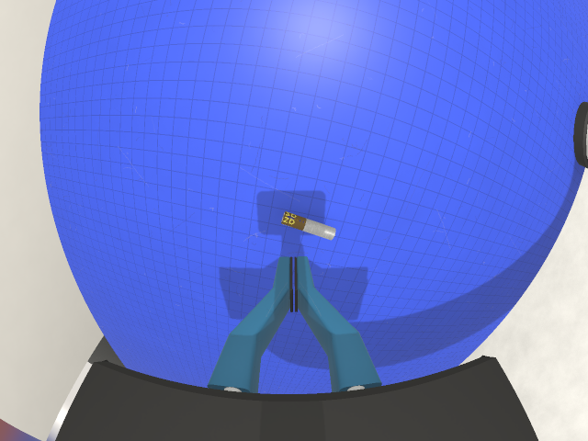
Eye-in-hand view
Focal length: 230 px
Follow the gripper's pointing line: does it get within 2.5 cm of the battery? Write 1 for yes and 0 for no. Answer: 1
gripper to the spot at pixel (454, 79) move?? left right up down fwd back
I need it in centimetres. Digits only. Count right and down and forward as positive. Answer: (+12.7, -12.9, +5.1)
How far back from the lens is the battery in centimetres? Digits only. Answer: 18.4
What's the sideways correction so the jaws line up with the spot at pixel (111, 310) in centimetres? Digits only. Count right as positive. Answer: -30.2
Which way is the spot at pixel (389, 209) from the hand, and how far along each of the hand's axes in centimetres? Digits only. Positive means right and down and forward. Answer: (+8.0, -1.4, +5.8)
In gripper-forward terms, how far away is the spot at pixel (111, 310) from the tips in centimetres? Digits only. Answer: 8.5
